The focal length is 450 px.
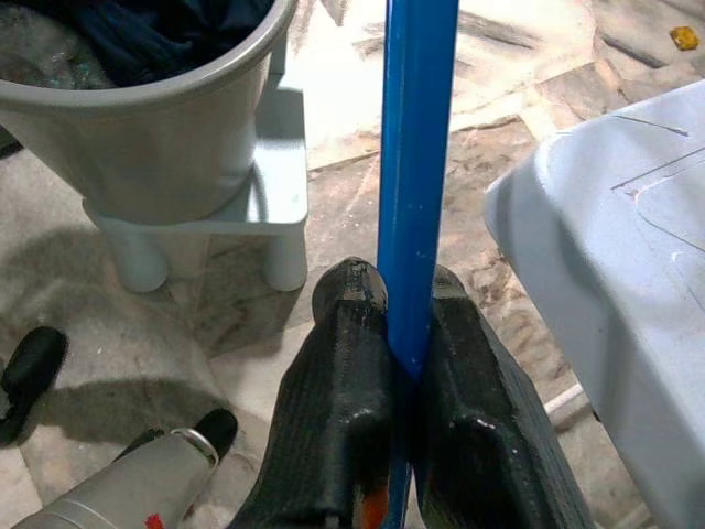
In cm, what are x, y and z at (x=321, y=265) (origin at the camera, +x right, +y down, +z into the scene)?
(-5.6, 1.2, 87.5)

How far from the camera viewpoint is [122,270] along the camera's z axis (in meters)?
0.734

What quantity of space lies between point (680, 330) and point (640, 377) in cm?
2.3

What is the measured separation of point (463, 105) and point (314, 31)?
15.42 inches

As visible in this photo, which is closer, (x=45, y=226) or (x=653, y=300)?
(x=653, y=300)

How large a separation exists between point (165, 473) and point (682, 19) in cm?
176.0

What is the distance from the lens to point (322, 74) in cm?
101.5

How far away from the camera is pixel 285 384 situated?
6.4 cm

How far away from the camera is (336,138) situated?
971mm

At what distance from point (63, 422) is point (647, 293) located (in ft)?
2.705

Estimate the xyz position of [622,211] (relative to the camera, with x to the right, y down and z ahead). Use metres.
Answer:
(0.102, -0.018, 0.166)

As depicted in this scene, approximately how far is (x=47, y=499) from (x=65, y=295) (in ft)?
1.030

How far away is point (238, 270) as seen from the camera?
0.841 meters

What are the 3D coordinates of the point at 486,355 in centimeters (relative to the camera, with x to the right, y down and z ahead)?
(2.0, 1.4, 6.5)

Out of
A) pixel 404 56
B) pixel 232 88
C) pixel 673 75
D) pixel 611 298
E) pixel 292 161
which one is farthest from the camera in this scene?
pixel 673 75

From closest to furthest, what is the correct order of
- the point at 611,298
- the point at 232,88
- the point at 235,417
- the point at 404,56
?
1. the point at 404,56
2. the point at 611,298
3. the point at 232,88
4. the point at 235,417

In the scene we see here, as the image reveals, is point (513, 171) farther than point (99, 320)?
No

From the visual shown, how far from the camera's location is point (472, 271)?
0.937 meters

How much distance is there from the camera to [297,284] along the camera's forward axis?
0.834 m

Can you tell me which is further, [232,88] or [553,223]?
[232,88]

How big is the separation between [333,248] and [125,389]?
43.9 cm

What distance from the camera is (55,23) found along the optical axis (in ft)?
1.013

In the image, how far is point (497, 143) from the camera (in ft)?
3.478
